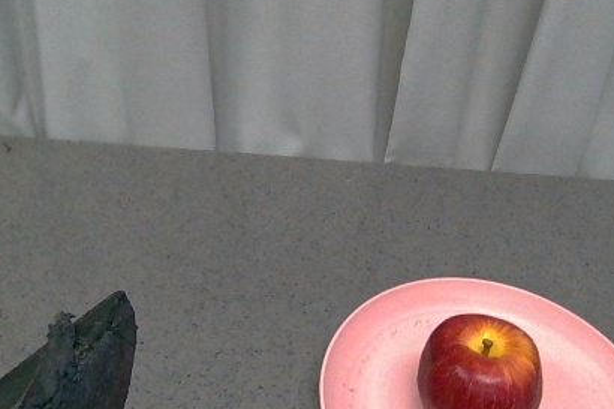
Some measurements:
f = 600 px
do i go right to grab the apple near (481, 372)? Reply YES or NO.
YES
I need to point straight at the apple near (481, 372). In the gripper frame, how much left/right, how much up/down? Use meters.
right: 0.085 meters, then down: 0.199 meters
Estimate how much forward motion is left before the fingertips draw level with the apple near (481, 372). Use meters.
0.178 meters
